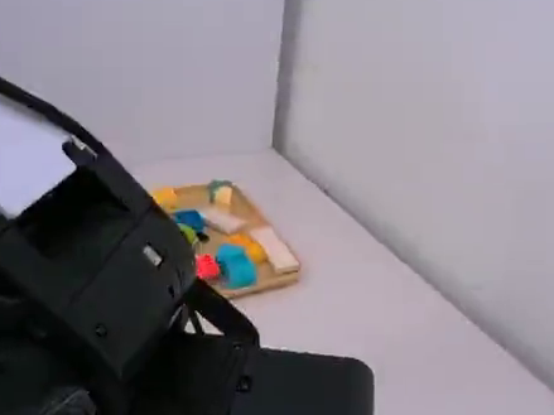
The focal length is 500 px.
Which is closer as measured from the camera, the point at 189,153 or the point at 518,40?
the point at 518,40

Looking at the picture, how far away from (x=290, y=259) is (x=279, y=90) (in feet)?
1.45

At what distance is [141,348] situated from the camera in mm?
148

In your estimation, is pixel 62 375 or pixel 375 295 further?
pixel 375 295

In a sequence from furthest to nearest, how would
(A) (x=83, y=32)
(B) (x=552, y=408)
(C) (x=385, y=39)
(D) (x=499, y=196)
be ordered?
(A) (x=83, y=32), (C) (x=385, y=39), (D) (x=499, y=196), (B) (x=552, y=408)

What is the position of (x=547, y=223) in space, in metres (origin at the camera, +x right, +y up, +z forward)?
(0.293, -0.017, 0.510)

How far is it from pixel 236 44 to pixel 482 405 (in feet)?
2.25

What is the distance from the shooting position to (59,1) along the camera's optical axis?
73.3cm

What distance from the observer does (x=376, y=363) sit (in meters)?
0.52

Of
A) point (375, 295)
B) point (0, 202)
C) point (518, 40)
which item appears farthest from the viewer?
point (375, 295)

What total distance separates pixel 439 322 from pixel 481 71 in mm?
304

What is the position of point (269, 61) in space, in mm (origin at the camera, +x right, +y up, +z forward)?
(-12, 266, 918)

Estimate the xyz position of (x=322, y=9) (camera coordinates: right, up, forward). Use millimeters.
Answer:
(77, 329, 833)

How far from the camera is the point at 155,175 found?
85.6cm

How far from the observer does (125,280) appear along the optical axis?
15.4 cm

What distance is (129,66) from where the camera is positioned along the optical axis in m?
0.81

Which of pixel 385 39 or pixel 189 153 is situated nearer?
pixel 385 39

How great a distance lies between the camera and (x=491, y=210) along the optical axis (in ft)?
1.88

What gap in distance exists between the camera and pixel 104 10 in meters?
0.76

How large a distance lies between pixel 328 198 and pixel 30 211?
28.35 inches

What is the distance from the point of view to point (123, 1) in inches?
30.26

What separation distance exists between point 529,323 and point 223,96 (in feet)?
2.06

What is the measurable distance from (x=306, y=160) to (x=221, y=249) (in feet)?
1.23
